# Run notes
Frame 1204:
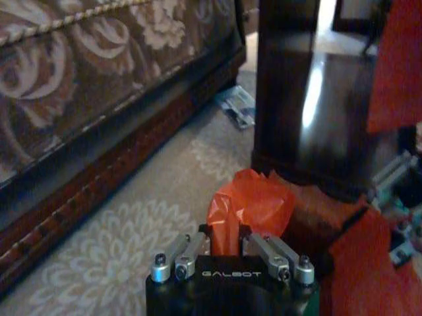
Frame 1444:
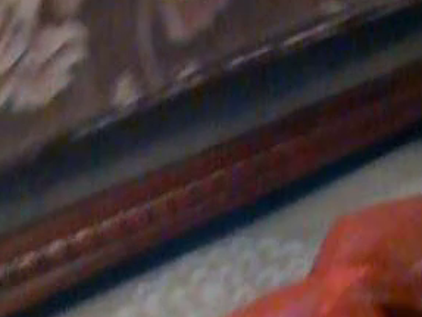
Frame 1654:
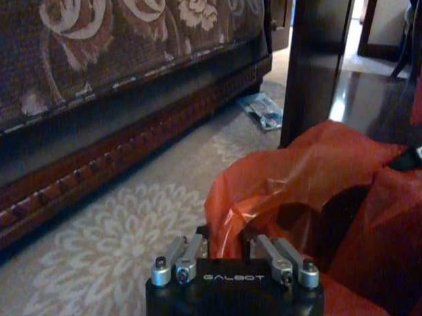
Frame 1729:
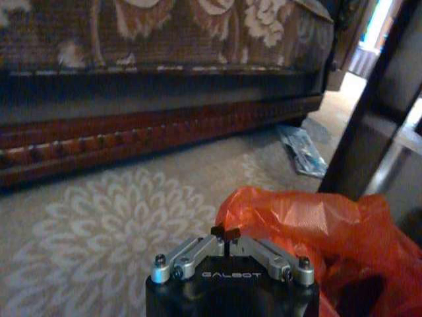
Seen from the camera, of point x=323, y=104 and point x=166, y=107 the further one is point x=323, y=104.
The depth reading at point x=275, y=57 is 26.8 inches.
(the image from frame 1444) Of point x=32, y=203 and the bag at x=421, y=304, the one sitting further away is point x=32, y=203.
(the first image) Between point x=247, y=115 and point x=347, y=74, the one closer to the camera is point x=347, y=74.
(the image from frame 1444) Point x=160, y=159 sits 29.1 inches from the camera.
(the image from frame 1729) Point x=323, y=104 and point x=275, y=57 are 55.5 inches apart.
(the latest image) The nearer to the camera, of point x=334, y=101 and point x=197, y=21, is point x=197, y=21.
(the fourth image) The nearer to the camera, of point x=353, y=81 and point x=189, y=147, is point x=189, y=147.
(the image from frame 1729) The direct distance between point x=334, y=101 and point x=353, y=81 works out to 69.8 inches.
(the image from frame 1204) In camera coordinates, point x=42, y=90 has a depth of 15.9 inches.
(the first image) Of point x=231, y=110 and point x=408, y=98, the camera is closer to point x=408, y=98.
